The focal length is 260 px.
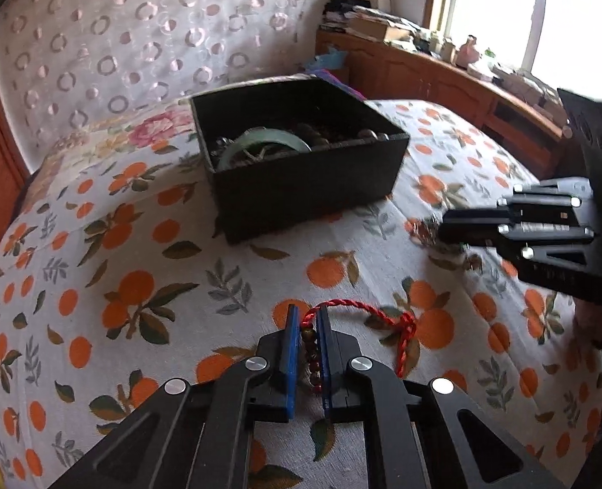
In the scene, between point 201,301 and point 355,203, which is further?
point 355,203

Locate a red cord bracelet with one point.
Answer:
(402, 329)

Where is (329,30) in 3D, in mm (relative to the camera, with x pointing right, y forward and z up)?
(213, 1544, 1686)

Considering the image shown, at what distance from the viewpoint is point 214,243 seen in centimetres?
16.1

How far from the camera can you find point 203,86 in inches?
62.96

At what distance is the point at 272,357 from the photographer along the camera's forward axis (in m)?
0.085

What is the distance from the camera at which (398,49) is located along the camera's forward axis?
1155mm

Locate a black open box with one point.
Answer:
(304, 180)

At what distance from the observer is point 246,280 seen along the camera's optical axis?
14.6cm

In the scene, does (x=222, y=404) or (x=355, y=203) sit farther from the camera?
(x=355, y=203)

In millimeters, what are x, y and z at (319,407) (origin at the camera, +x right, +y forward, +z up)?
(8, 105, -76)

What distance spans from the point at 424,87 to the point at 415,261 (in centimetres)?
146.5

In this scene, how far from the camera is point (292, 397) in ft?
0.230

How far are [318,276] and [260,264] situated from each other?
35mm

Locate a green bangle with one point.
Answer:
(266, 138)

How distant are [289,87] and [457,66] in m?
1.547

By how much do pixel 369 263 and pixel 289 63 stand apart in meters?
2.164

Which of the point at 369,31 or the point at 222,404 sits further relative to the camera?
the point at 369,31

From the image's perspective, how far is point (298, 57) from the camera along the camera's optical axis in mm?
1729

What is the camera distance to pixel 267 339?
0.096 meters
